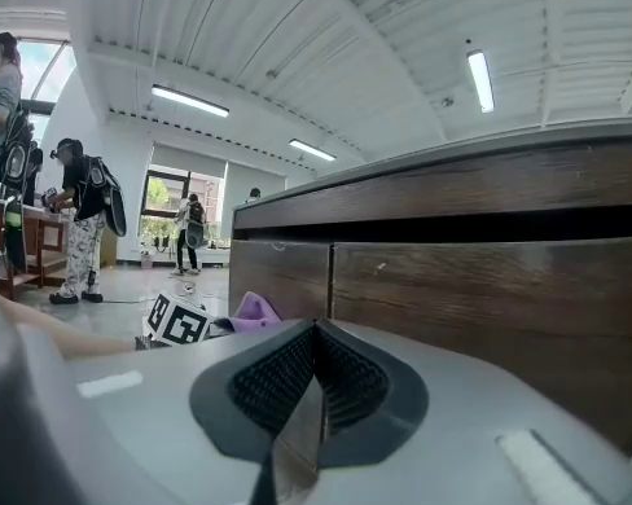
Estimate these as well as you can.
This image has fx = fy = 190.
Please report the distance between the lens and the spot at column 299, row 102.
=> 2.58 meters.
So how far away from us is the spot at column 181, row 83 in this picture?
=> 1.73 meters.
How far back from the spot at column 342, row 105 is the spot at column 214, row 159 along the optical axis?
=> 1.38 meters.
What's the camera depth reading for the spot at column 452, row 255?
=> 0.16 meters.
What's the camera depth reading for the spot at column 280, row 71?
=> 1.92 meters.
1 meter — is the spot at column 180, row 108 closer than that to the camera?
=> No.
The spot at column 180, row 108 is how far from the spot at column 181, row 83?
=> 1.04 meters.
